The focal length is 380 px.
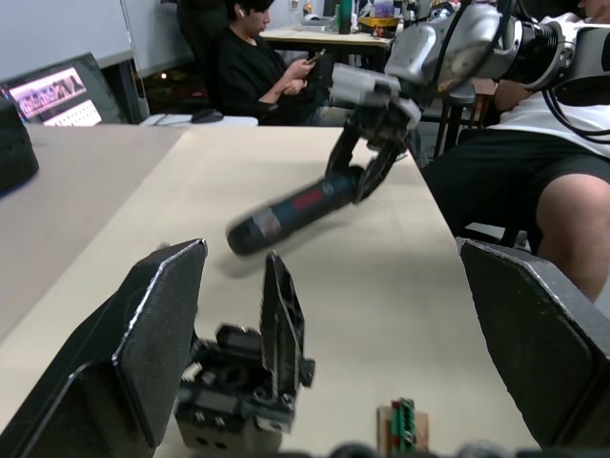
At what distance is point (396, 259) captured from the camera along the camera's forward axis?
1.230 ft

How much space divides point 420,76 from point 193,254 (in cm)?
34.1

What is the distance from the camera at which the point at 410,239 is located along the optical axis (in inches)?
15.91

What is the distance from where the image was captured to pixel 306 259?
377mm

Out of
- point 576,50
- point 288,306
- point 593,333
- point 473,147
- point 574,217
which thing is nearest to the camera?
point 593,333

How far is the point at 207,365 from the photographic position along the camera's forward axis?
0.649 feet

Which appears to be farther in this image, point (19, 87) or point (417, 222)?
point (19, 87)

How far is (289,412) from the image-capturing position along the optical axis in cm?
17.6

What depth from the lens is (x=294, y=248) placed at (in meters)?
0.390

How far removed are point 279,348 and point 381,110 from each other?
0.930 feet

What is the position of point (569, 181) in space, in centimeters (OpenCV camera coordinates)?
(57.2, -10.0, 80.3)

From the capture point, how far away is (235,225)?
0.347 meters

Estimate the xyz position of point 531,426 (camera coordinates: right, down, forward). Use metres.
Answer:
(0.044, 0.039, 0.073)

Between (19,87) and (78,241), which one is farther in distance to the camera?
(19,87)

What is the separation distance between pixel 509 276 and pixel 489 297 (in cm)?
1.0

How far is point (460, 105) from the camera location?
1058 millimetres

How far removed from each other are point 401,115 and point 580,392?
34.4 centimetres

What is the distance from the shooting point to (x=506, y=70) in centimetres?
36.3

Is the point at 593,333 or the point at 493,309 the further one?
the point at 493,309

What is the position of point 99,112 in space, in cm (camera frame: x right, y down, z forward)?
(-56.6, -31.8, 101.9)

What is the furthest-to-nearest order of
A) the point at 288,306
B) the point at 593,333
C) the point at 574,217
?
1. the point at 574,217
2. the point at 288,306
3. the point at 593,333

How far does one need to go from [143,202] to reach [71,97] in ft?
2.136

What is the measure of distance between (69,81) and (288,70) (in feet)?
2.781
